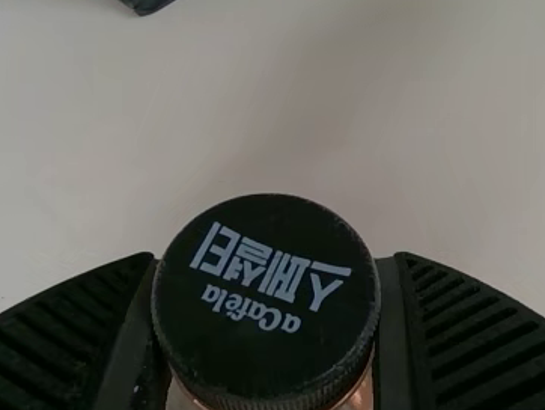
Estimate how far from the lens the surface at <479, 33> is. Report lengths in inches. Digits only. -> 14.8
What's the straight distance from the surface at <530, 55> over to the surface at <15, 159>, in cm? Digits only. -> 31.7
